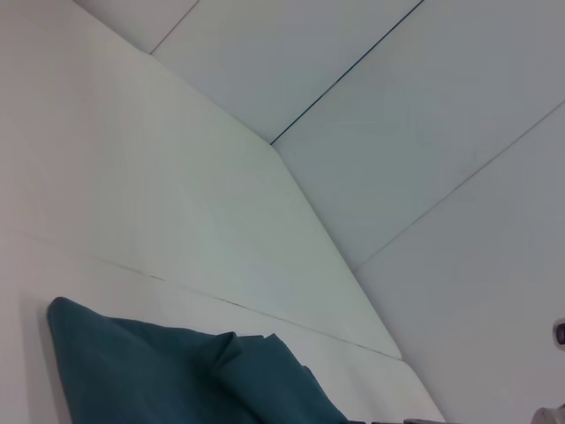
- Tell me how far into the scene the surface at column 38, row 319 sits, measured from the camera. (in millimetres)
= 340
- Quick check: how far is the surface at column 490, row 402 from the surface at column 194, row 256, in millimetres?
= 551
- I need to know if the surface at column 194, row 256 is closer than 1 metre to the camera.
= Yes
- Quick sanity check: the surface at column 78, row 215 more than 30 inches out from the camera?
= No
